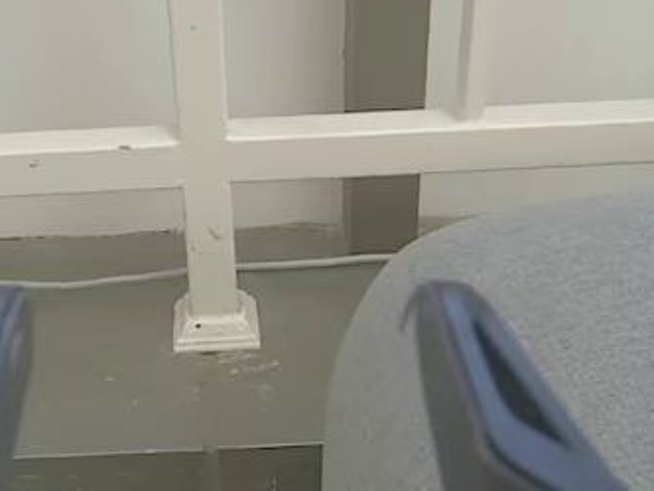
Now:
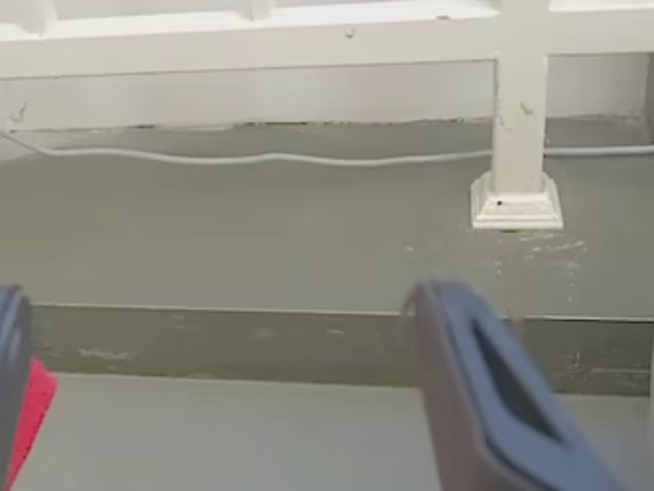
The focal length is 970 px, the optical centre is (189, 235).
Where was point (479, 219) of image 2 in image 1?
[180, 343]
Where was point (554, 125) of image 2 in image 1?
[251, 241]
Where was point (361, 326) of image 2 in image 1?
[57, 470]
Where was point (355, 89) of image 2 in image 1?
[62, 206]
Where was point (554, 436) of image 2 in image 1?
on the gripper
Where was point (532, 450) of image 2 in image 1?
on the gripper
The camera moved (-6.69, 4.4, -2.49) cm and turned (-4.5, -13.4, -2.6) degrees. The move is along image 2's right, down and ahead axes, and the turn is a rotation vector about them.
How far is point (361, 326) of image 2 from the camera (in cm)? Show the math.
Same point in image 1: (57, 470)
Lens distortion: small
Corrected for the turn = (57, 470) rotated by (4.5, 13.4, 2.6) degrees = (277, 388)
Shift in x = 277 - 361 = -84 px
Pixels from centre = 277 - 189 = 88 px
Depth = (focal length × move right - pixels from centre × move ahead) / shift = (970 × (-6.69) - 88 × (-2.49)) / (-84) = (-6489.3 - (-219.12)) / (-84) = -6270.18 / (-84) = 74.6 cm
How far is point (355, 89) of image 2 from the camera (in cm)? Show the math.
Same point in image 1: (62, 206)
Lens distortion: small
Corrected for the turn = (62, 206) rotated by (4.5, 13.4, 2.6) degrees = (293, 129)
Shift in x = 293 - 355 = -62 px
Pixels from centre = 293 - 189 = 104 px
Depth = (focal length × move right - pixels from centre × move ahead) / shift = (970 × (-6.69) - 104 × (-2.49)) / (-62) = (-6489.3 - (-258.96)) / (-62) = -6230.34 / (-62) = 100.5 cm
